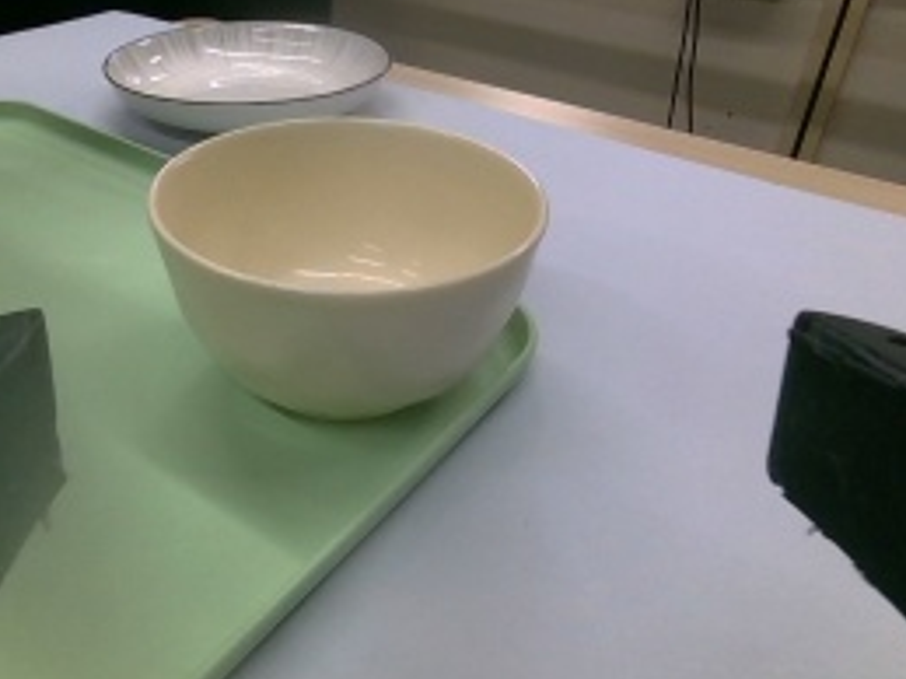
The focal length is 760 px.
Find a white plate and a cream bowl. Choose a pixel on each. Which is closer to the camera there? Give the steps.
White plate: pixel (218, 75), depth ≈ 53.1 cm
Cream bowl: pixel (348, 225), depth ≈ 29.3 cm
Depths: 29.3 < 53.1
Answer: cream bowl
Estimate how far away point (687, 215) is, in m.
0.360
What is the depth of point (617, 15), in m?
1.449
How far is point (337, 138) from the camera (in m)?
0.281
